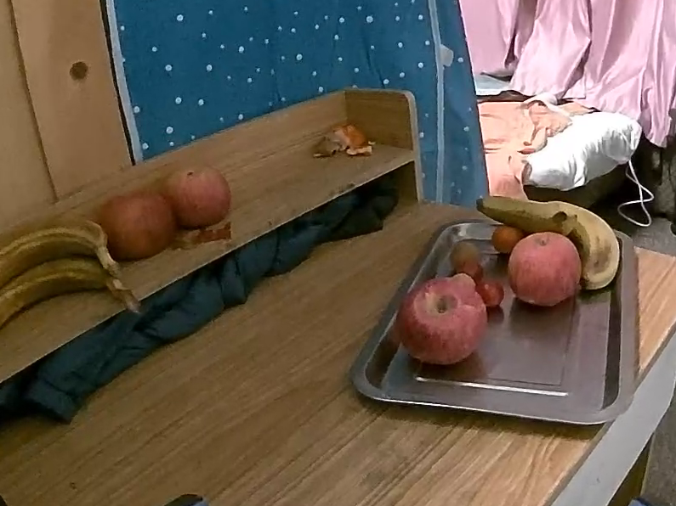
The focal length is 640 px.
From the camera's view, is it untrue that the apple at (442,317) is not to the right of the banana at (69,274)? Answer: yes
Is the metal tray at (560,362) less or more of a hazard to an arm working on the right side of the view than to one on the left? Answer: more
Someone named the side of the apple that the banana is on and got it right. Which side did they name, right or left? Answer: left
If the metal tray at (560,362) were pushed to the right in the image, would it end up nearer the photo's centre? Answer: no
